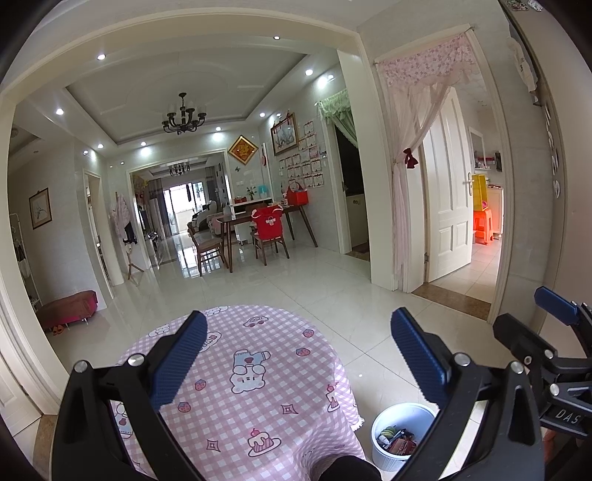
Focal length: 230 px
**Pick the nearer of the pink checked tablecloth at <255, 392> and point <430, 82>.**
pink checked tablecloth at <255, 392>

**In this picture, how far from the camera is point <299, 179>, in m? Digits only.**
3.82

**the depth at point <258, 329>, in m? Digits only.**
0.57

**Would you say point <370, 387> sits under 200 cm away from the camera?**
Yes

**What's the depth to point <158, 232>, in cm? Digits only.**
486

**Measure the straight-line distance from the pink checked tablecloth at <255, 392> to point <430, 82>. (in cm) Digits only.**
208

